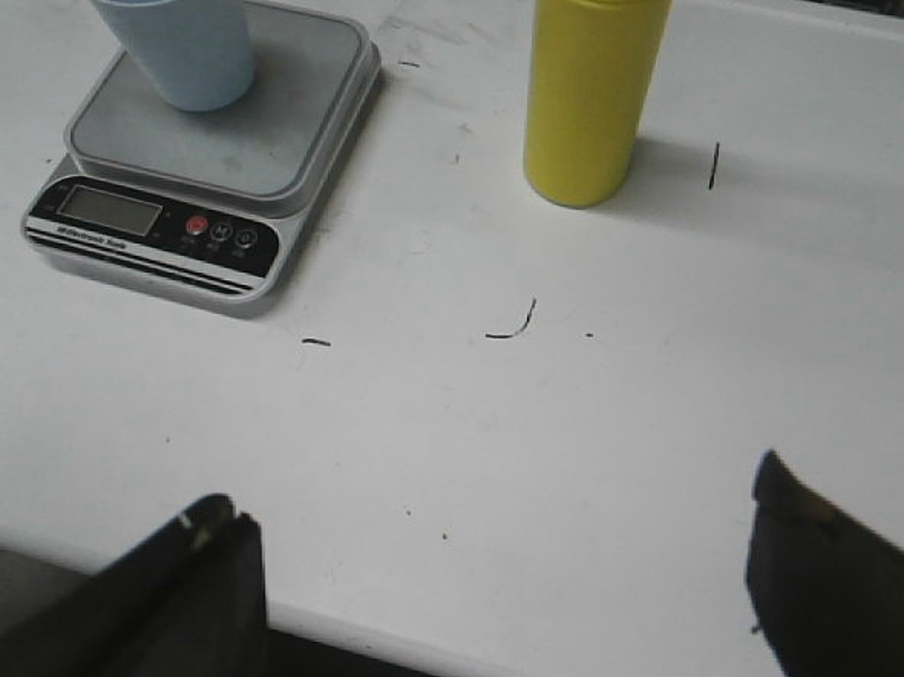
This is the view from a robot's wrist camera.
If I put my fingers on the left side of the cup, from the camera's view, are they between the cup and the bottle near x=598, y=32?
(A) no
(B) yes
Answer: A
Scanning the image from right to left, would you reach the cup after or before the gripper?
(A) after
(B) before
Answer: A
